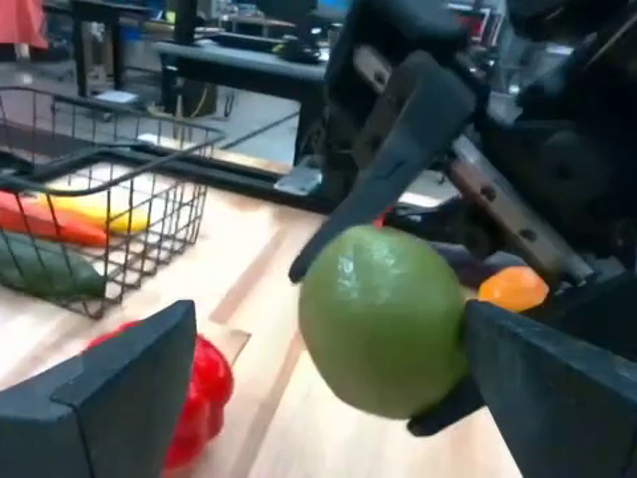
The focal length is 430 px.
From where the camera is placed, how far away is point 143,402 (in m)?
0.07

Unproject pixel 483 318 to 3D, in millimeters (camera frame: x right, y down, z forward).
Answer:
(36, 18, 97)

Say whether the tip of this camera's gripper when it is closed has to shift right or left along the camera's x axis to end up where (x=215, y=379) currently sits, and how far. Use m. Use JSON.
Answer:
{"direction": "left", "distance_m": 0.060}

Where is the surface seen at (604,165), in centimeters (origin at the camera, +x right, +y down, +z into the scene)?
(8.8, -2.3, 13.7)

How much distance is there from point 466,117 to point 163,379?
0.385 ft

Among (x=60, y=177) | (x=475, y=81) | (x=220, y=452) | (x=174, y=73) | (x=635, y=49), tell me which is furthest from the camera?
(x=174, y=73)

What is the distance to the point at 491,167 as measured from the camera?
156mm

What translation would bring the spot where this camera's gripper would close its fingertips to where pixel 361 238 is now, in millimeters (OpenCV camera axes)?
(7, -20, 2)

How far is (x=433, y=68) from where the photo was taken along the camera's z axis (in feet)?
0.46

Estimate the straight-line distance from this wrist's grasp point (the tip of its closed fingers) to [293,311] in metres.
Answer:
0.29

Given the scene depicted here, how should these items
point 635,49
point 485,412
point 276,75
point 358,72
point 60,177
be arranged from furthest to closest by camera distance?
point 276,75, point 60,177, point 485,412, point 358,72, point 635,49

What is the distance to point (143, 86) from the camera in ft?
14.72

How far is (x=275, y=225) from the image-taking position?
55.0 cm

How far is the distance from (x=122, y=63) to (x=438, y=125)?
486.6 cm

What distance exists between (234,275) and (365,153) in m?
0.28

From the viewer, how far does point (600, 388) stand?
66 millimetres

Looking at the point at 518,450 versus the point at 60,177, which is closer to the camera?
the point at 518,450

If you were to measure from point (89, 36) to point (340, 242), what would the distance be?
469.5cm

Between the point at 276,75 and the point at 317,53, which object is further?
the point at 317,53

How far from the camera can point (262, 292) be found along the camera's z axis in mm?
410

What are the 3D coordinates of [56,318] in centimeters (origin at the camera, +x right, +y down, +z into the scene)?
(-21.1, 6.3, 33.0)

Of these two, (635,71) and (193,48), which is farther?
(193,48)

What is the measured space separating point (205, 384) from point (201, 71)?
2.915ft

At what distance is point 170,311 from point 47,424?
0.148 feet

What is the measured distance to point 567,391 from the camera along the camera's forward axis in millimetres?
73

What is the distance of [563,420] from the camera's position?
0.07 m

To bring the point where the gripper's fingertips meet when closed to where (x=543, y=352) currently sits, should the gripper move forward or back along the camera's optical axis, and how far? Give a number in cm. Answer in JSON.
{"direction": "back", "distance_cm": 3.2}
